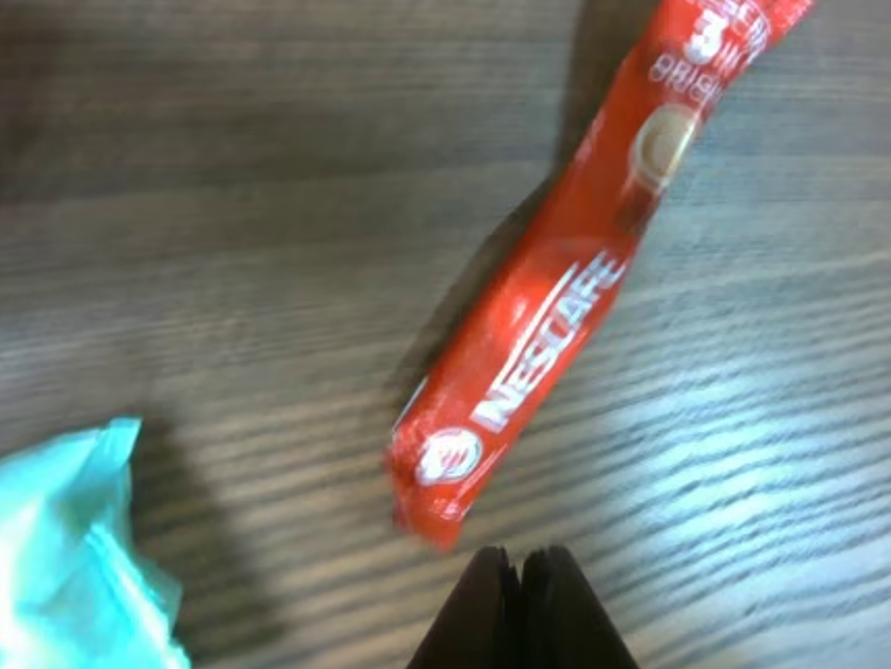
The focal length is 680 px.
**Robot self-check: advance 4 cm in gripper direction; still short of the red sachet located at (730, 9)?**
Yep

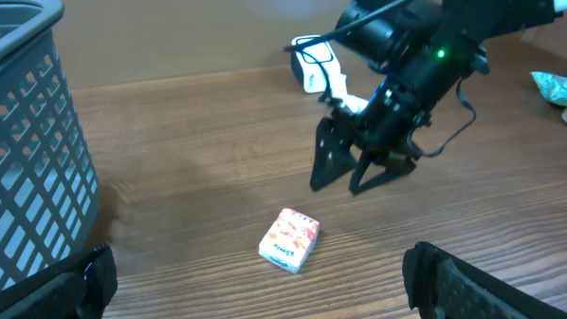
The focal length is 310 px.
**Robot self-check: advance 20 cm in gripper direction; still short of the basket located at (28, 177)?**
Nope

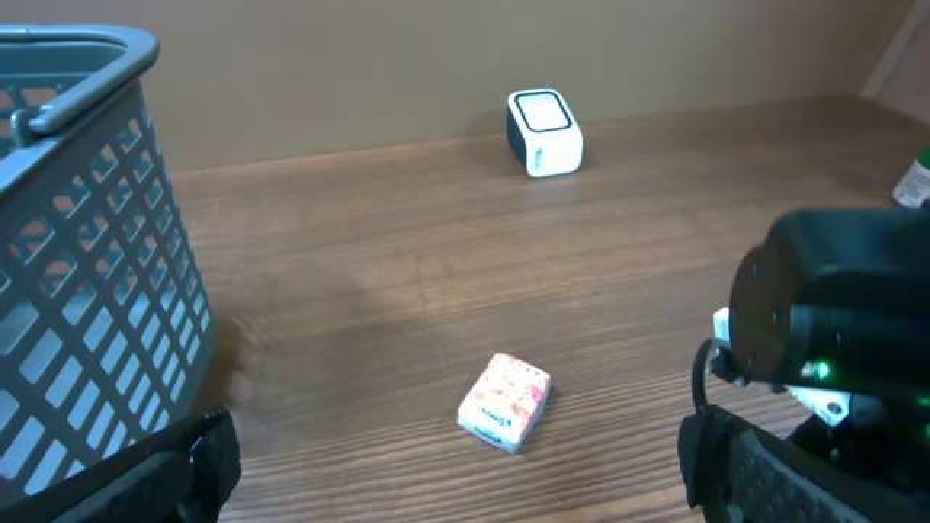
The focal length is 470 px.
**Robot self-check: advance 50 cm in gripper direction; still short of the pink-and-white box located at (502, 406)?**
Nope

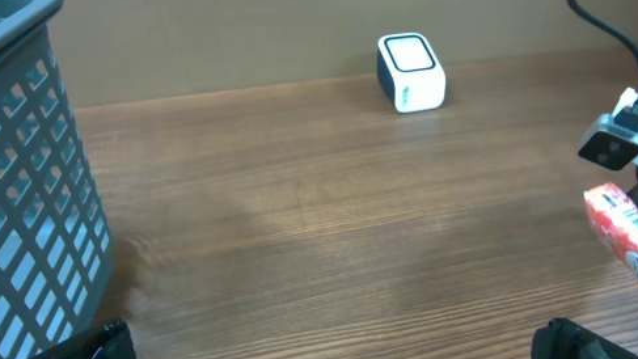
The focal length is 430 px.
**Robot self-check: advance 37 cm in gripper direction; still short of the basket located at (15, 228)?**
Nope

